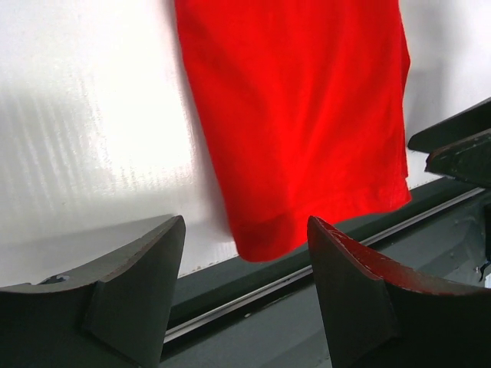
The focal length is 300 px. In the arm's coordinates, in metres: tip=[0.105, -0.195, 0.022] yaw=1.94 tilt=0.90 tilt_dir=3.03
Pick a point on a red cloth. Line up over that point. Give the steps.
Red cloth: pixel (297, 80)
Spot straight below the gripper: (239, 221)
Error right in the image ≈ 0.039 m
Error up in the image ≈ 0.075 m
Image right, in the arm's axes = (cos(yaw), sin(yaw)) = (cos(1.94), sin(1.94)) = (-0.361, 0.933)
Image up, in the arm's axes = (-sin(yaw), cos(yaw)) = (-0.933, -0.361)
Move = error right × image right + error up × image up = 0.039 × (-0.361, 0.933) + 0.075 × (-0.933, -0.361) = (-0.084, 0.009) m
Goal = tip + move = (0.105, -0.195) + (-0.084, 0.009) = (0.021, -0.186) m
Distance to move = √((-0.084)² + 0.009²) = 0.084 m
Lined up to begin with (within 0.02 m)? 0.084 ≥ 0.02, so no
